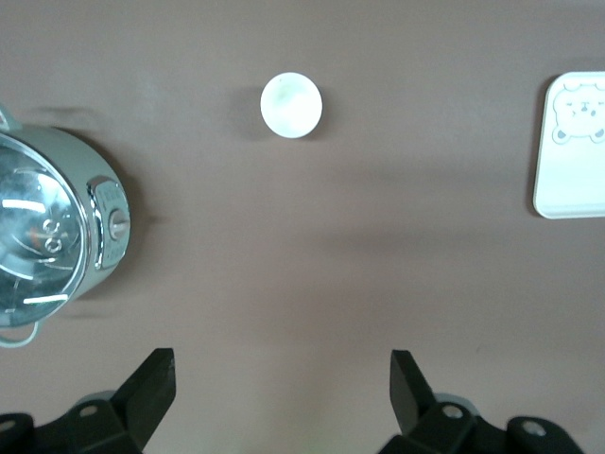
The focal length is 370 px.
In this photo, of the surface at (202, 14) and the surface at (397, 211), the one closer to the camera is the surface at (202, 14).
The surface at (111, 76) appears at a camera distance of 50.8 centimeters.
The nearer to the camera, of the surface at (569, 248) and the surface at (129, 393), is the surface at (129, 393).
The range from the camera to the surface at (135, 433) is 12.0 centimeters.
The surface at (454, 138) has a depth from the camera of 56.0 centimeters.
